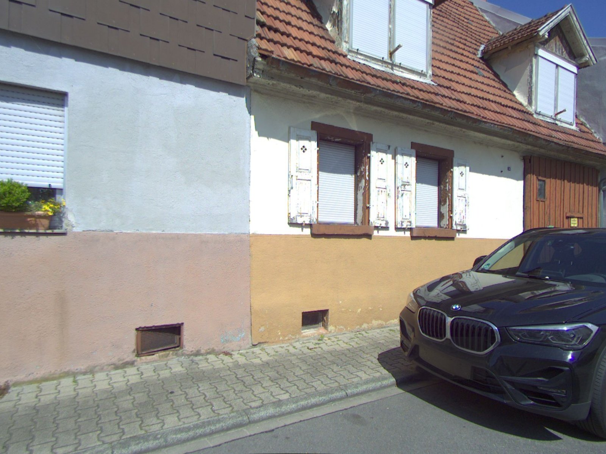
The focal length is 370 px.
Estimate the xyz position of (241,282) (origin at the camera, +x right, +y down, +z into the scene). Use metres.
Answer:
(-0.76, 0.65, 4.53)

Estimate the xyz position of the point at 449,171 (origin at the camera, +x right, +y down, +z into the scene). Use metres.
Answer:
(2.60, -0.95, 6.70)

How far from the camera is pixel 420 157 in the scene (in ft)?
21.7

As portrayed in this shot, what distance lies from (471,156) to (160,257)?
5861 mm

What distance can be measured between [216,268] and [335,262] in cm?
171

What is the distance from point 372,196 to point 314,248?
1293 mm

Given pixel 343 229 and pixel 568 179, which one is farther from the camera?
pixel 568 179

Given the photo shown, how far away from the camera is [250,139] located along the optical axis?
15.2 ft

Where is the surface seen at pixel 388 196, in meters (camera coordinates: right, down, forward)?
(1.33, -0.46, 5.90)

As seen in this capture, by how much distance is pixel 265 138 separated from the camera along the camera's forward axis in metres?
4.74

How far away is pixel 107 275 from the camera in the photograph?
3743 mm

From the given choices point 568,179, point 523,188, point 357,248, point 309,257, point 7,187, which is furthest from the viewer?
point 568,179

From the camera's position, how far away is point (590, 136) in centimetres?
973

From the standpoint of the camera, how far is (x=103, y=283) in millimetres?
3751

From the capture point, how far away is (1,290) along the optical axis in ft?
10.7

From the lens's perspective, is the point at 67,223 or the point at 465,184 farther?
the point at 465,184

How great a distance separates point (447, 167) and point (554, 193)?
12.1ft

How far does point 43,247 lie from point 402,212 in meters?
4.80

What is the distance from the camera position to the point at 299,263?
5002 mm

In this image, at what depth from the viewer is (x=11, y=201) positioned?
3266 mm

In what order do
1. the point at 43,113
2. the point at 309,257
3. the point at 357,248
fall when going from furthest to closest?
the point at 357,248 > the point at 309,257 > the point at 43,113

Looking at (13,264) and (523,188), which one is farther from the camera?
(523,188)

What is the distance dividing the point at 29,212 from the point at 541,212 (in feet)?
30.0
